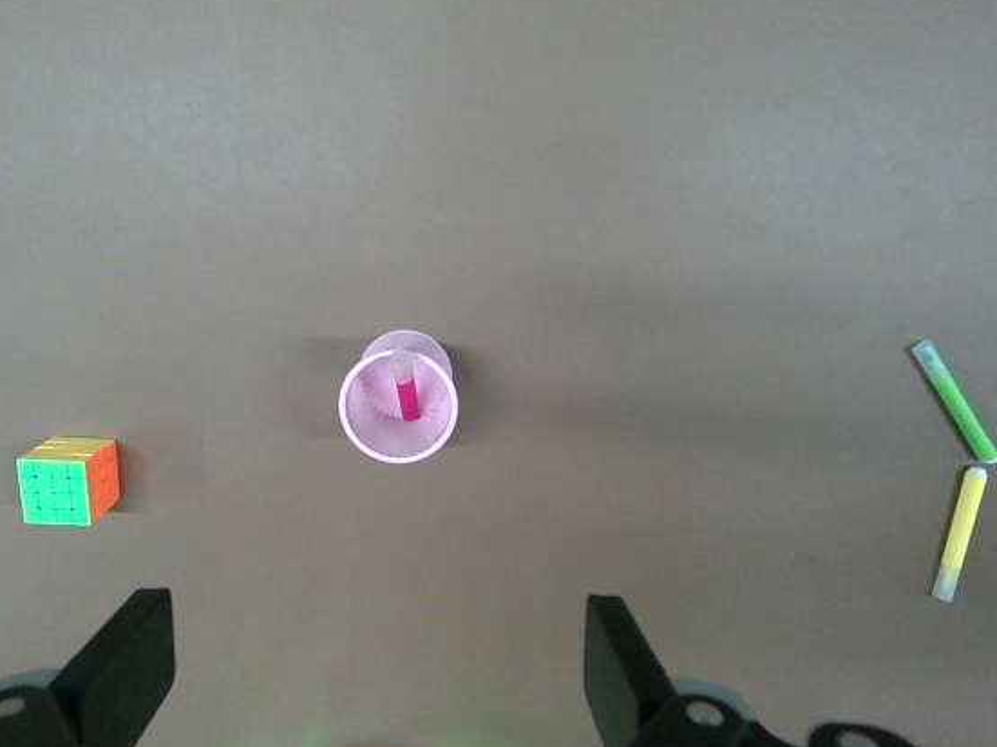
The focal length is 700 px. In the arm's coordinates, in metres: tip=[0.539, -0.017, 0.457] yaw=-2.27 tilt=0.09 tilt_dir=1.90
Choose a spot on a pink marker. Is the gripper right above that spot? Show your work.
Pink marker: pixel (404, 359)
Going straight down, the gripper lands at: (435, 359)
Gap right in the image ≈ -0.021 m
Gap up in the image ≈ 0.010 m
Image right, in the arm's axes = (cos(yaw), sin(yaw)) = (cos(-2.27), sin(-2.27)) = (-0.644, -0.765)
Image up, in the arm's axes = (-sin(yaw), cos(yaw)) = (0.765, -0.644)
Move = gap right · image right + gap up · image up = -0.021 · (-0.644, -0.765) + 0.010 · (0.765, -0.644) = (0.021, 0.010) m
New position = tip + move = (0.539, -0.017) + (0.021, 0.010) = (0.560, -0.007) m
Distance to move = √(0.021² + 0.010²) = 0.023 m
Lined up (within 0.02 m)? 0.023 ≥ 0.02, so no
